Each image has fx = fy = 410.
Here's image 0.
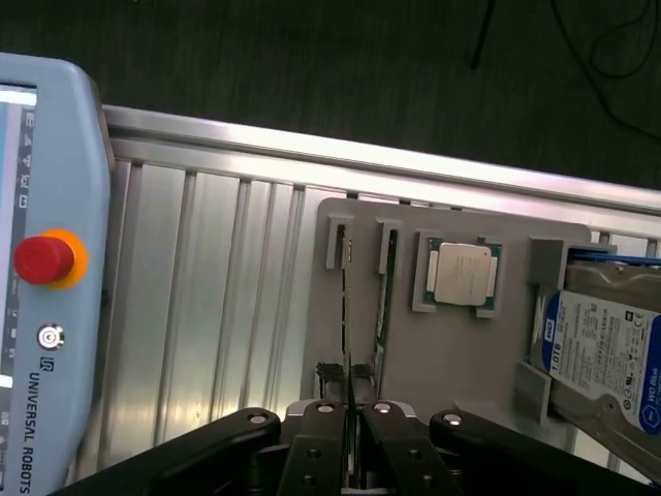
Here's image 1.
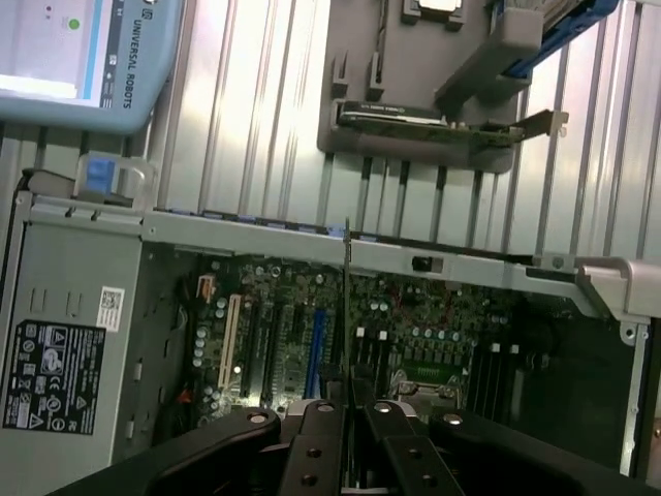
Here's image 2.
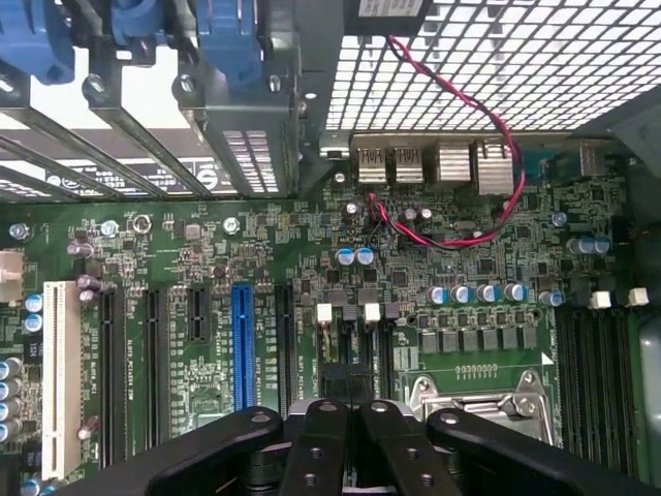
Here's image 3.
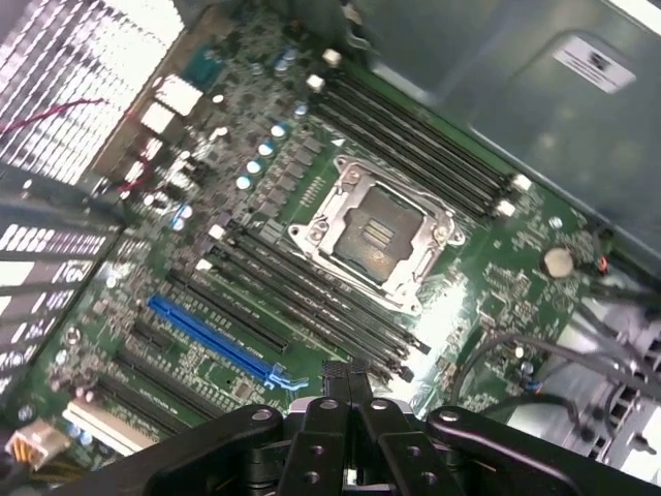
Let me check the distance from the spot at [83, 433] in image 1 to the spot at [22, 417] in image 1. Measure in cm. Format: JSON {"answer_cm": 3.5}
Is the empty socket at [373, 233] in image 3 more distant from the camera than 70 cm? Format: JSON {"answer": false}
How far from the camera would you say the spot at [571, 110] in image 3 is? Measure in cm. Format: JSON {"answer_cm": 20.2}
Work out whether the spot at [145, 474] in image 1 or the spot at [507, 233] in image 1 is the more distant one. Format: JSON {"answer": "spot at [507, 233] in image 1"}
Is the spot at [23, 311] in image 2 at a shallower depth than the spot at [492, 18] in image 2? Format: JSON {"answer": false}
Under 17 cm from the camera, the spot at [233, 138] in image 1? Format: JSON {"answer": false}
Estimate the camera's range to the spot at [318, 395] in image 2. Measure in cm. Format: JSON {"answer_cm": 19.9}
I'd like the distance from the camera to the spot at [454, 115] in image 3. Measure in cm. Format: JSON {"answer_cm": 27.0}
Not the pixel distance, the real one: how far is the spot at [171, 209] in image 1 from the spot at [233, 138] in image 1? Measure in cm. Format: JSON {"answer_cm": 9.3}
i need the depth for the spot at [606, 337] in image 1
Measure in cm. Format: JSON {"answer_cm": 29.8}
